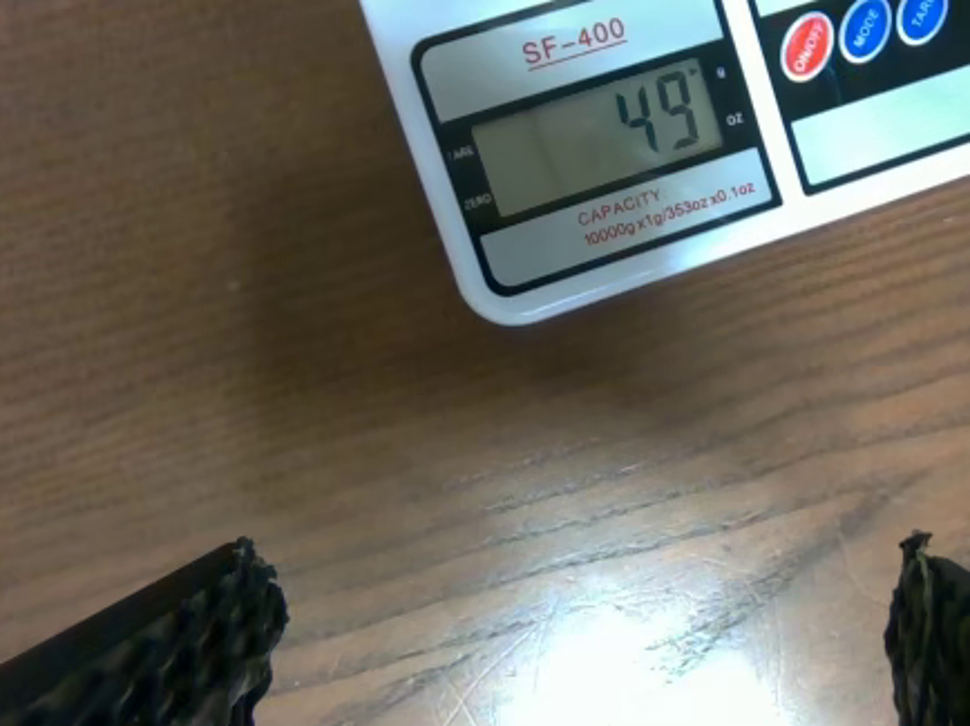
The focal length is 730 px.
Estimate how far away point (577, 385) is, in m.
0.17
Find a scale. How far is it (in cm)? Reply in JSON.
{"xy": [671, 97], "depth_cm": 15.4}
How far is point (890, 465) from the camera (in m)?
0.18
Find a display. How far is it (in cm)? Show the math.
Pixel: (633, 126)
Opposite edges: (487, 173), (710, 100)
Apparent size = sqrt((710 - 487)**2 + (173 - 100)**2) = 235 px
Real size ~ 5.0 cm
Distance = focal length * real size / apparent size = 730 * 5.0 / 235 = 15.5 cm
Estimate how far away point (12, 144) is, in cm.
15.7
